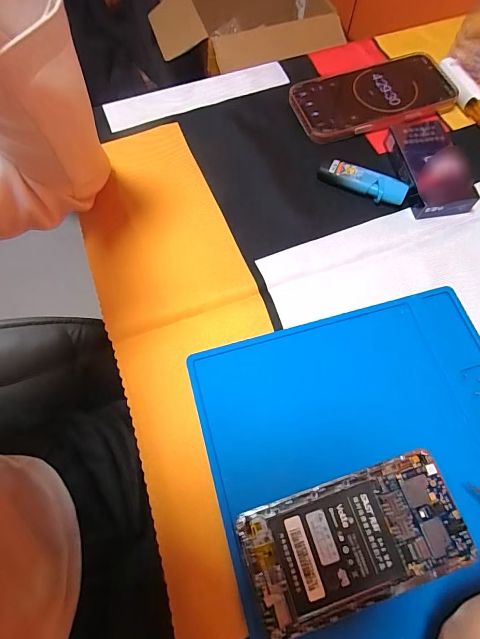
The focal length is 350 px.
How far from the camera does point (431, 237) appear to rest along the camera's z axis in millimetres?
316

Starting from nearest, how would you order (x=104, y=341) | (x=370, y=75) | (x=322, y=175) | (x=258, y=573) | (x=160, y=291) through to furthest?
1. (x=258, y=573)
2. (x=160, y=291)
3. (x=322, y=175)
4. (x=370, y=75)
5. (x=104, y=341)

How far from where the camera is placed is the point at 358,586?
21.5 centimetres

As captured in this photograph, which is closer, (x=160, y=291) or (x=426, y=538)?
(x=426, y=538)

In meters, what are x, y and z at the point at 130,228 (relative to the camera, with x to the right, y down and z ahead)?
(-0.100, -0.083, 0.319)

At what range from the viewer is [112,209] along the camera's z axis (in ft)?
1.074

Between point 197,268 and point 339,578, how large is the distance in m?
0.246

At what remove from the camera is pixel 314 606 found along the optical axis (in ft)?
0.692

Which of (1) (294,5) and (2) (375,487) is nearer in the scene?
(2) (375,487)

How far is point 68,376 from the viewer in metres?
0.498

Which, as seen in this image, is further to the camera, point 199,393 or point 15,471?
point 15,471

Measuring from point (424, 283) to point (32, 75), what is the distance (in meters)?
0.307

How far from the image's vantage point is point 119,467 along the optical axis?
44.4 cm

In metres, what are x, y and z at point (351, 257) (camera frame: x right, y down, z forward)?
(0.098, -0.054, 0.308)

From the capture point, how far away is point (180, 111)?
1.247 feet

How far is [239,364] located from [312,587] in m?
0.149

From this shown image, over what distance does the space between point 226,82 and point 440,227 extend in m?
0.274

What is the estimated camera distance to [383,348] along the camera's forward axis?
28.0 centimetres

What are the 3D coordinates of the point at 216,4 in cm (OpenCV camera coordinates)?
(-5.9, -78.0, 86.3)

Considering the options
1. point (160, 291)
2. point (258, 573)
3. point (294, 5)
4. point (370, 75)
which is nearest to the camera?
point (258, 573)

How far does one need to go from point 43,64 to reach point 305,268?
0.220 meters

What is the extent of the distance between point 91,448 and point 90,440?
11 mm

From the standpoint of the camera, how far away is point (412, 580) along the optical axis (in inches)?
8.46
